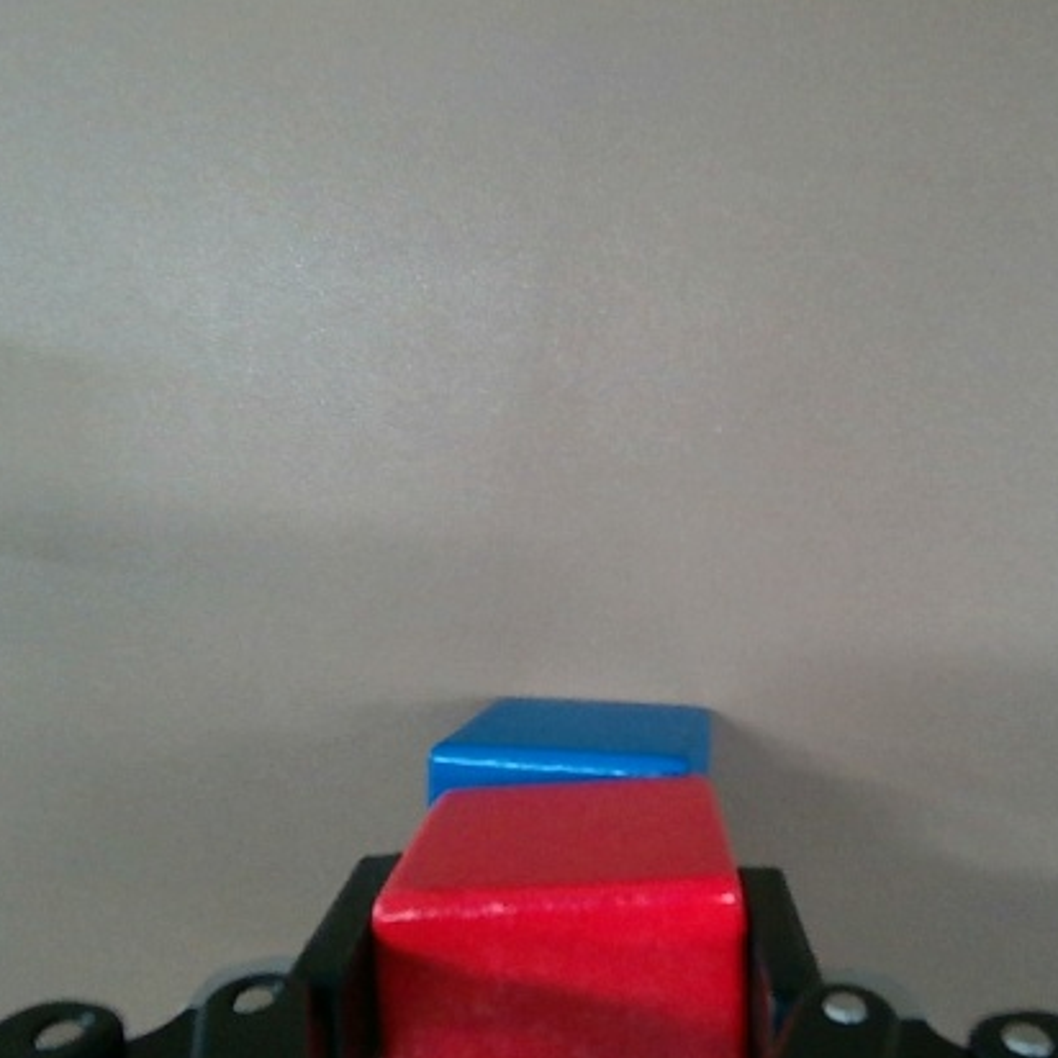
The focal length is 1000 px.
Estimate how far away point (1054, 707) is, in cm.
21.7
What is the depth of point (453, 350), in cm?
23.2
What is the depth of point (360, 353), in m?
0.235
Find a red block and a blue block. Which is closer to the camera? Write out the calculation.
Red block: pixel (563, 925), depth ≈ 12.9 cm
Blue block: pixel (522, 738), depth ≈ 19.4 cm
Depths: 12.9 < 19.4
Closer to the camera: red block
